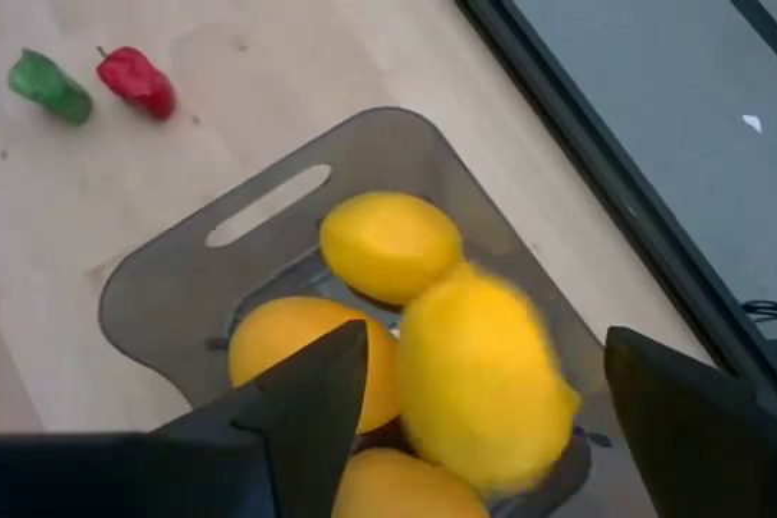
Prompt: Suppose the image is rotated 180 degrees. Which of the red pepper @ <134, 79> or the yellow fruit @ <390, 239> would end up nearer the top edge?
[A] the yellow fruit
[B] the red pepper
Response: [A]

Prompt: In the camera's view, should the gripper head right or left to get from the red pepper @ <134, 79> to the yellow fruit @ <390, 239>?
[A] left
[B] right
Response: [B]

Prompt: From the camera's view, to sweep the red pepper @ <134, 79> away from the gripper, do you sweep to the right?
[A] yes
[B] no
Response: [B]

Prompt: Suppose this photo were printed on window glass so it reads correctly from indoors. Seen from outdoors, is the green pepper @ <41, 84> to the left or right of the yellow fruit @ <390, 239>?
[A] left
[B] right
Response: [B]

